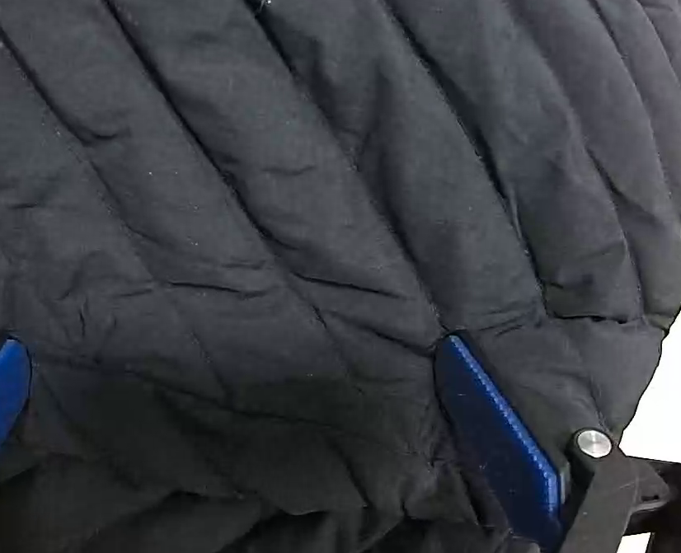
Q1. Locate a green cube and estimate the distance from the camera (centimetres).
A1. I can't tell, because I don't see any green cube.

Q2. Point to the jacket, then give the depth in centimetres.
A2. (182, 53), 10.7 centimetres

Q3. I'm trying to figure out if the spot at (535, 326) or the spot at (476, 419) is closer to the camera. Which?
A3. the spot at (476, 419)

